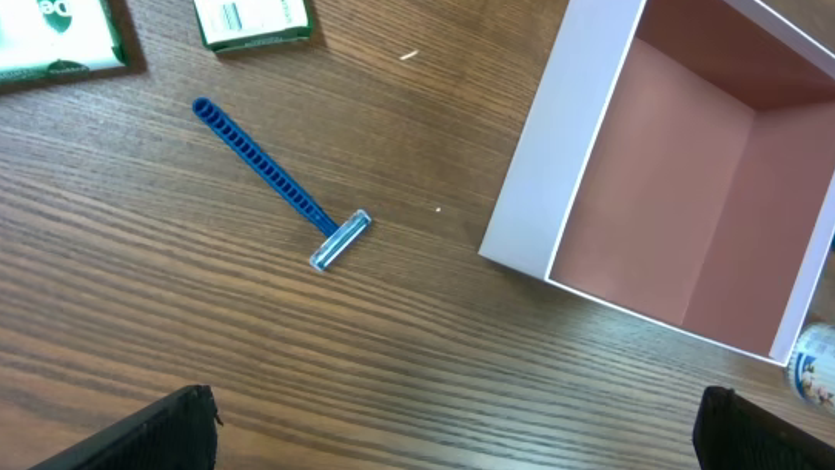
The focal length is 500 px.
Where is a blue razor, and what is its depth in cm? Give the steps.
Pixel: (342, 235)
Endpoints: (198, 99), (346, 247)
Size in the image = sqrt((346 - 198)**2 + (247 - 99)**2) = 209 px
Real size ~ 11.5 cm
Distance from the camera = focal length * real size / size in the image = 500 * 11.5 / 209 = 27.5 cm
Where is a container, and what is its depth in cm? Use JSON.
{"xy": [701, 117], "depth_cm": 38.5}
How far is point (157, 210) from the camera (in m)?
0.28
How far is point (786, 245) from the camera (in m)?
0.34
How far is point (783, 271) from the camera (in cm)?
33.5
